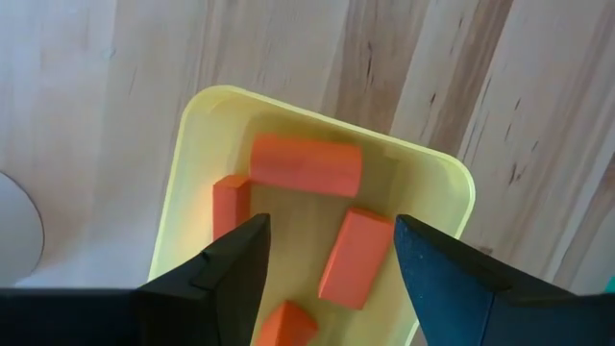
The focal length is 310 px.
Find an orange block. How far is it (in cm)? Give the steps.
Location: (363, 240)
Opposite edges: (339, 304), (374, 213)
Size in pixels = √((374 - 339)² + (304 - 213)²) = 97 px
Actual size ≈ 6.0 cm
Distance from the camera = focal length × actual size / size in pixels = 310 × 6.0 / 97 = 19.2 cm
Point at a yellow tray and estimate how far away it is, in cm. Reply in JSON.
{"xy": [417, 183], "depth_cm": 19.5}
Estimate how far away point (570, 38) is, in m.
0.173
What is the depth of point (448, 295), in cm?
7.5
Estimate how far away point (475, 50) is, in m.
0.177
